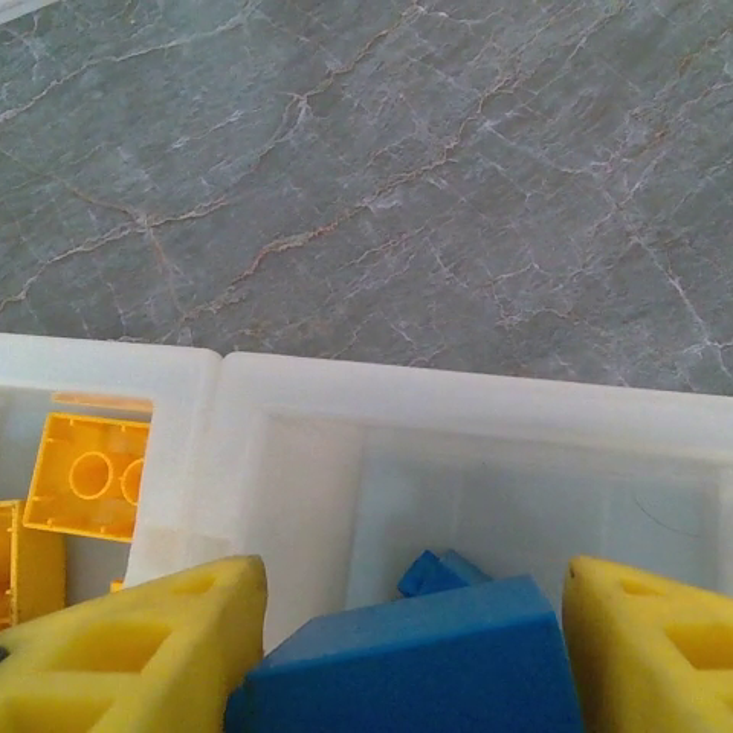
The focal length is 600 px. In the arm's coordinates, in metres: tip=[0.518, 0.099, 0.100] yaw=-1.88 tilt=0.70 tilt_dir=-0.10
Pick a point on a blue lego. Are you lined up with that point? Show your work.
Blue lego: pixel (432, 672)
Going straight down, the gripper lands at: (417, 586)
Offset right in the image ≈ 0.006 m
Offset up in the image ≈ -0.008 m
Image right, in the arm's axes = (cos(yaw), sin(yaw)) = (cos(-1.88), sin(-1.88)) = (-0.304, -0.953)
Image up, in the arm's axes = (-sin(yaw), cos(yaw)) = (0.953, -0.304)
Move = offset right · image right + offset up · image up = 0.006 · (-0.304, -0.953) + (-0.008) · (0.953, -0.304) = (-0.009, -0.003) m
Goal = tip + move = (0.518, 0.099) + (-0.009, -0.003) = (0.509, 0.096) m
Distance to move = √((-0.009)² + (-0.003)²) = 0.009 m
Lined up (within 0.02 m)? 0.009 < 0.02, so yes
